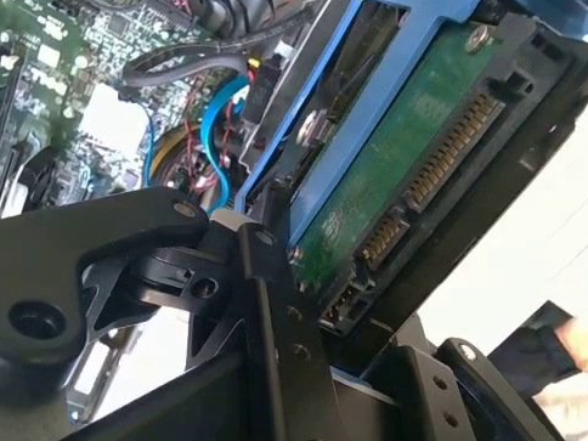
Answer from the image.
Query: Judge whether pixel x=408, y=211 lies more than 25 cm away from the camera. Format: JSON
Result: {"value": false}
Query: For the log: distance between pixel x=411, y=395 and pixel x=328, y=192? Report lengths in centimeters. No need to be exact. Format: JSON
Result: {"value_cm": 6}
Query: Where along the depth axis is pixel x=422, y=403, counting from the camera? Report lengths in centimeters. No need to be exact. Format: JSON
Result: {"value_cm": 9}
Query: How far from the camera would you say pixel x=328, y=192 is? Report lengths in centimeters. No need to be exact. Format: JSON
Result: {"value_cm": 13}
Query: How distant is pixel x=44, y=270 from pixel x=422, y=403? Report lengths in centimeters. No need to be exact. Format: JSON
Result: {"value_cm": 7}
